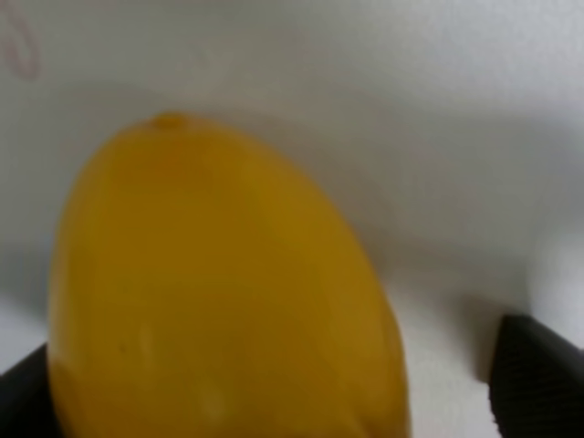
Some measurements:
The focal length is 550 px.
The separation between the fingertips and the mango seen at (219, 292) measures 4.6cm.
